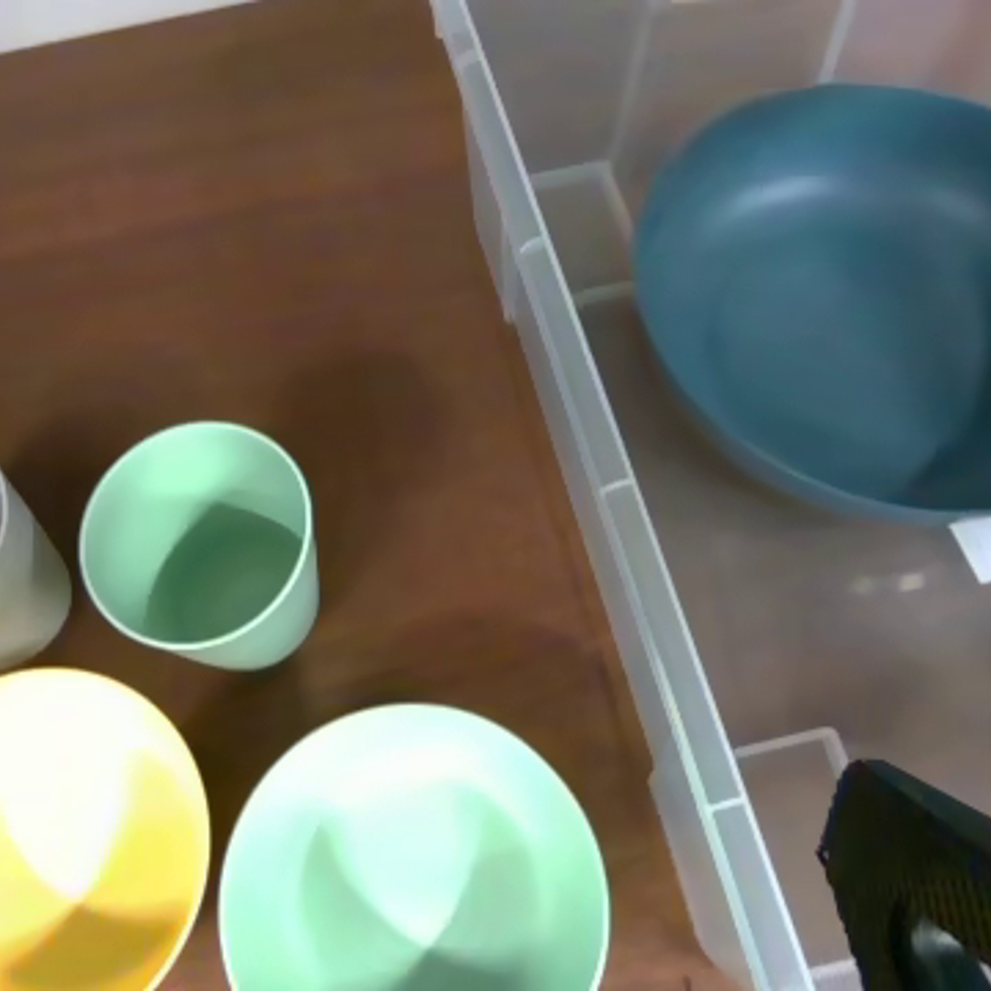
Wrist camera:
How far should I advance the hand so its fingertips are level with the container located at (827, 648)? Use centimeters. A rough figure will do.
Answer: Roughly 21 centimeters.
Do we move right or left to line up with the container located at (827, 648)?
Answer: Right.
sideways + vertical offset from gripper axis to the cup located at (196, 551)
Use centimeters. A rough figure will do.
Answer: 9 centimeters to the left, 11 centimeters down.
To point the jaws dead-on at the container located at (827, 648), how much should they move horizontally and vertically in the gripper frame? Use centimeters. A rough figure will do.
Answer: 16 centimeters to the right, 13 centimeters down.
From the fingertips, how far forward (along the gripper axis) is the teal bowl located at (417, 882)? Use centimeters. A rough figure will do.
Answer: Roughly 16 centimeters.
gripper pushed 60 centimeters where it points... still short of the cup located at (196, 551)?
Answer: No.
